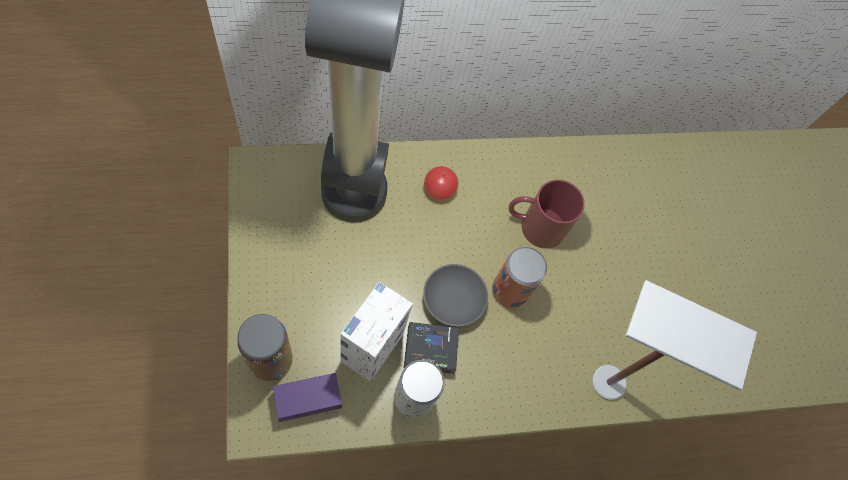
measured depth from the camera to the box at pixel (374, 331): 38.4 inches
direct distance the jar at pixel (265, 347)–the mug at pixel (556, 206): 22.8 inches
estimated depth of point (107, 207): 77.5 inches
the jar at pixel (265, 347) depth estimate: 38.3 inches
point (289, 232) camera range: 47.1 inches
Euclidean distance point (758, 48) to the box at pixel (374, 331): 40.3 inches
